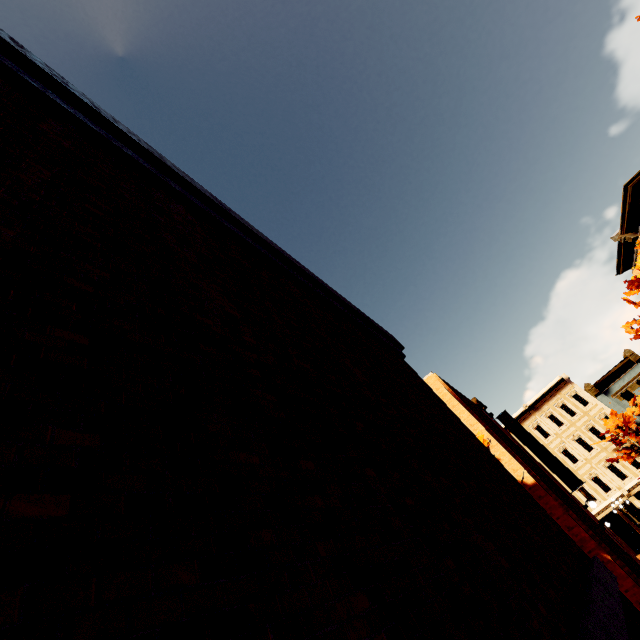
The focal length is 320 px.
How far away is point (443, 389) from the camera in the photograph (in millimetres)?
16172

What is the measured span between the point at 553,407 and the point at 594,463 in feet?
19.0

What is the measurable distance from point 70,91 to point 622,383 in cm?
4366

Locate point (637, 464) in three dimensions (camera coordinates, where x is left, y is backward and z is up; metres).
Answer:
(-28.77, -29.00, -13.10)

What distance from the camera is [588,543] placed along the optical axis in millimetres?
11117

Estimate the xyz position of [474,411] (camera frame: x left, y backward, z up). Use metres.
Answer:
(-7.63, -15.81, -4.52)

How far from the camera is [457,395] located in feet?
52.5

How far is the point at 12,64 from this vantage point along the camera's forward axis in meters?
3.59

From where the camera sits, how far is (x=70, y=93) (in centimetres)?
398

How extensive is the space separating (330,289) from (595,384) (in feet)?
122

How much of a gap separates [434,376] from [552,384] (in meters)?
26.2

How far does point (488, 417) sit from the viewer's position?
20641mm

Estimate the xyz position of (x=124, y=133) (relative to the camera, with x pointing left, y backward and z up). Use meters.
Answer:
(2.70, -4.42, 2.58)

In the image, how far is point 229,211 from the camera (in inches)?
227

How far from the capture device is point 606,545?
11.1m

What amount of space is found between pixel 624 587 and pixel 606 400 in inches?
1103

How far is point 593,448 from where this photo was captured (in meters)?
31.2
